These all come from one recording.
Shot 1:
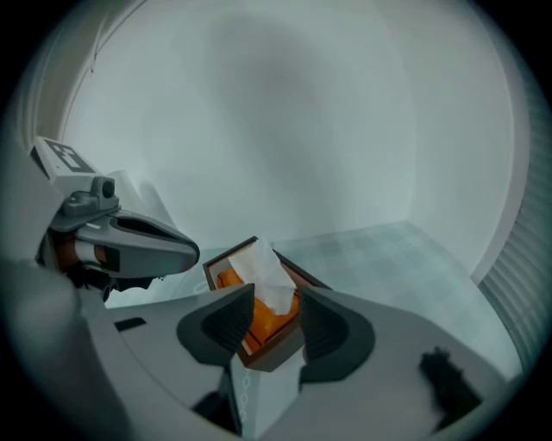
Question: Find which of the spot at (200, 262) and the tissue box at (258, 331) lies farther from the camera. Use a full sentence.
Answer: Depth comparison of the spot at (200, 262) and the tissue box at (258, 331): the farther is the spot at (200, 262).

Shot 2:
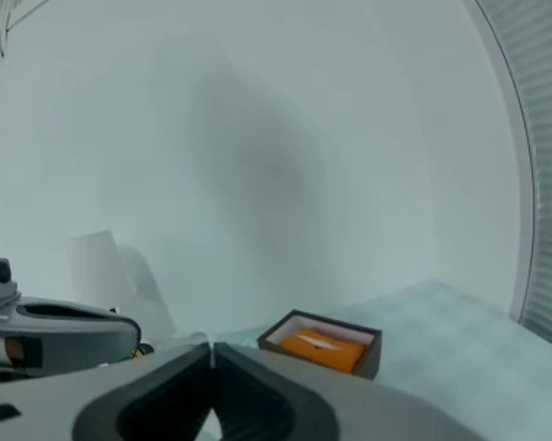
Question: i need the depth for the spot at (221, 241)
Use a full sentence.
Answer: In this image, the depth of the spot at (221, 241) is roughly 0.547 m.

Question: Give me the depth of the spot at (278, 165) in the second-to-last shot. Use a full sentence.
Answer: The spot at (278, 165) in the second-to-last shot has a depth from the camera of 0.308 m.

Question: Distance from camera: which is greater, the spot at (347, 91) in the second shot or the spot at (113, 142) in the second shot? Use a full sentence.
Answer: Ranking the spot at (347, 91) in the second shot and the spot at (113, 142) in the second shot by depth, the farther comes out as the spot at (347, 91) in the second shot.

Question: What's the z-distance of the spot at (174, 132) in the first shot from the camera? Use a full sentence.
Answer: From where the picture was taken, the spot at (174, 132) in the first shot is about 0.274 m away.

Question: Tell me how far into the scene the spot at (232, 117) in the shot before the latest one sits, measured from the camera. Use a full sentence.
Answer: The spot at (232, 117) in the shot before the latest one has a depth from the camera of 0.260 m.

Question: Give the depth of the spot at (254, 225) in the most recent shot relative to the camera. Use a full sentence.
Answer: From the lens, the spot at (254, 225) in the most recent shot is about 0.557 m away.

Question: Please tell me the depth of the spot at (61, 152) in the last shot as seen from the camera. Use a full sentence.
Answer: In camera coordinates, the spot at (61, 152) in the last shot has a depth of 0.443 m.

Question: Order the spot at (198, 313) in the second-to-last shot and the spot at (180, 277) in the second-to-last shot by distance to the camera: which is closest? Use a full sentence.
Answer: Comparing how far the spot at (198, 313) in the second-to-last shot and the spot at (180, 277) in the second-to-last shot are from the camera, the nearer is the spot at (198, 313) in the second-to-last shot.

